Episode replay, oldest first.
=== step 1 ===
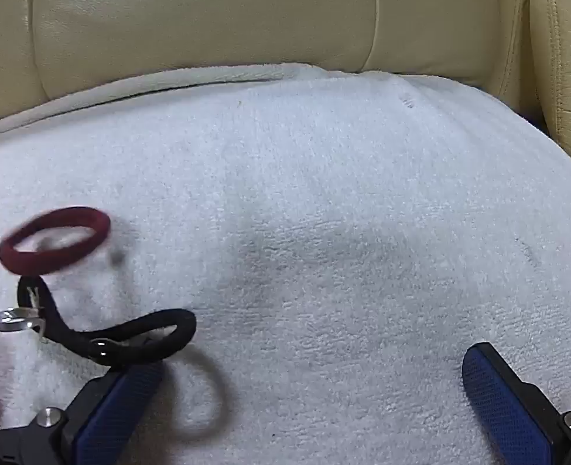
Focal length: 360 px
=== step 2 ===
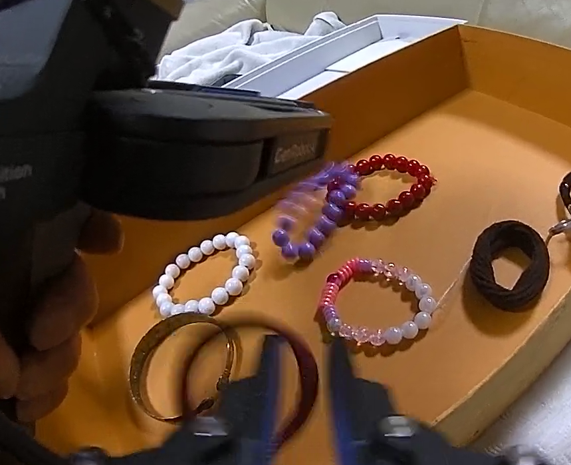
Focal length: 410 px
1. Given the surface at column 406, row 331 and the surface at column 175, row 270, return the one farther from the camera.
surface at column 175, row 270
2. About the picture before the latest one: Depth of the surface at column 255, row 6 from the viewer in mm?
230
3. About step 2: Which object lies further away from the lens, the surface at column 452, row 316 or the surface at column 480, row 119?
surface at column 480, row 119
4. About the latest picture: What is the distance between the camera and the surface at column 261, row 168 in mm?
87
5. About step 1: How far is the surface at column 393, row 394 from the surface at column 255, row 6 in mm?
260
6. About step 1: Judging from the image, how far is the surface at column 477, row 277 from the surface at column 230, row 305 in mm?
97
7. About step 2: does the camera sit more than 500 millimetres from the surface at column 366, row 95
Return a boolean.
false
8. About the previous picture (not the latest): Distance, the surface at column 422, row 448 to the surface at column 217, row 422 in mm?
62
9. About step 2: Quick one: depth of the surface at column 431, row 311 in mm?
171
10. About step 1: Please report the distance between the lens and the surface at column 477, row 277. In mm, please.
130
